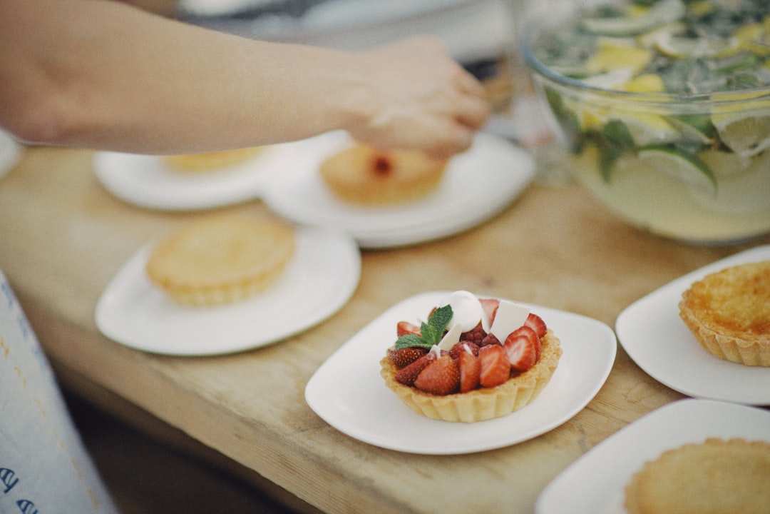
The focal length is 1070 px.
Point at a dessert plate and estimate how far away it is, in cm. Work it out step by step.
Location: (423, 435)
Edges: (307, 400), (607, 375)
Size in the image = sqrt((607 - 307)^2 + (400 - 375)^2) = 301 px
Physical size ≈ 18.1 cm
Distance = focal length * physical size / size in the image = 1070 * 18.1 / 301 = 64.3 cm
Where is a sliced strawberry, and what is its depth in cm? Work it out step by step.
Location: (469, 370)
Edges: (468, 349), (470, 390)
Size in the image = sqrt((470 - 468)^2 + (390 - 349)^2) = 41 px
Physical size ≈ 2.3 cm
Distance = focal length * physical size / size in the image = 1070 * 2.3 / 41 = 60.0 cm
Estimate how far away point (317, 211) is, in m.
0.916
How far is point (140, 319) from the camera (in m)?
0.793
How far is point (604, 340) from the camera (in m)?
0.656
